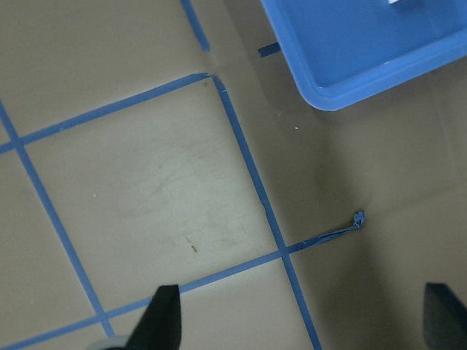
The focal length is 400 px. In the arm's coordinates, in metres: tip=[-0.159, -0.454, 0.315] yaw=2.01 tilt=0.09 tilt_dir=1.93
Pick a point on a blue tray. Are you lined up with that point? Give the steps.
Blue tray: pixel (352, 45)
Going straight down, the gripper lands at: (261, 161)
Offset right in the picture ~ 0.110 m
Offset up in the picture ~ 0.134 m
Picture right, in the arm's axes = (cos(yaw), sin(yaw)) = (cos(2.01), sin(2.01)) = (-0.425, 0.905)
Picture up, in the arm's axes = (-sin(yaw), cos(yaw)) = (-0.905, -0.425)
Move = offset right * picture right + offset up * picture up = 0.110 * (-0.425, 0.905) + 0.134 * (-0.905, -0.425) = (-0.168, 0.043) m
New position = tip + move = (-0.159, -0.454) + (-0.168, 0.043) = (-0.327, -0.411) m
Distance to move = sqrt((-0.168)**2 + 0.043**2) = 0.173 m
Lined up (within 0.02 m)? 0.173 >= 0.02, so no
